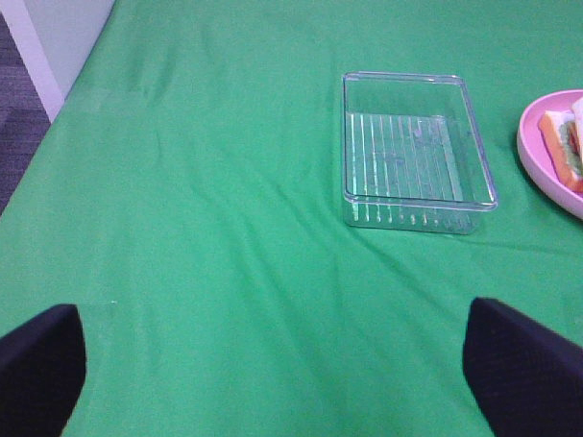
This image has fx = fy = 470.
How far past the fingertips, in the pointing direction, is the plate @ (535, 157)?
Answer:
356 mm
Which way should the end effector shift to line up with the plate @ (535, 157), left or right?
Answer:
right
